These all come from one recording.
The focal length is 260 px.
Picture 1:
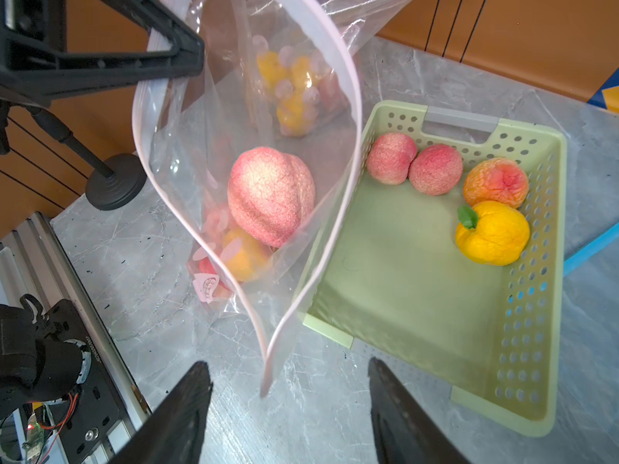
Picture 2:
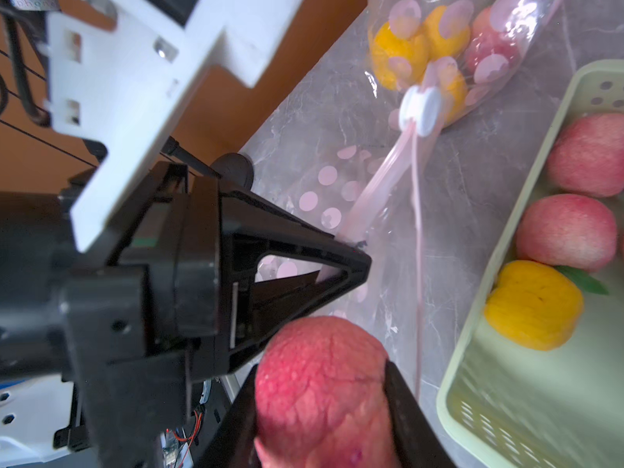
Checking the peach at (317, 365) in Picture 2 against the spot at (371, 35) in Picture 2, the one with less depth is the peach at (317, 365) in Picture 2.
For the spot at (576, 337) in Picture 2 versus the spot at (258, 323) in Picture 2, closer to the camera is the spot at (258, 323) in Picture 2.
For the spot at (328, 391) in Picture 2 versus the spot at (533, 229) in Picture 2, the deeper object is the spot at (533, 229) in Picture 2.
